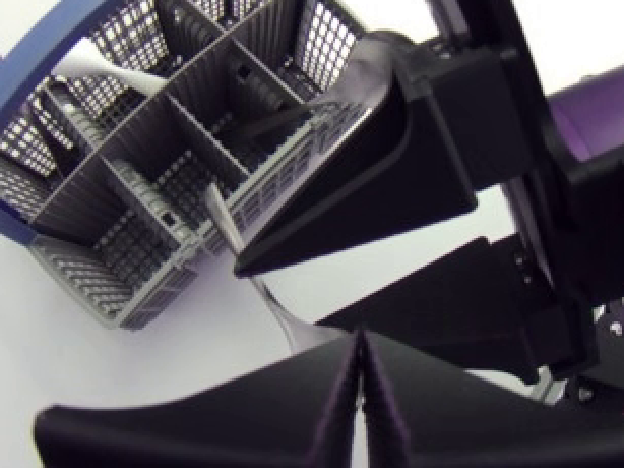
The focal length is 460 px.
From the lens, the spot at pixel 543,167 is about 10 centimeters away.
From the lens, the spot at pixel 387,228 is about 11 centimeters away.
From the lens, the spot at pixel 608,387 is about 29 centimeters away.
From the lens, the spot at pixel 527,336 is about 13 centimeters away.
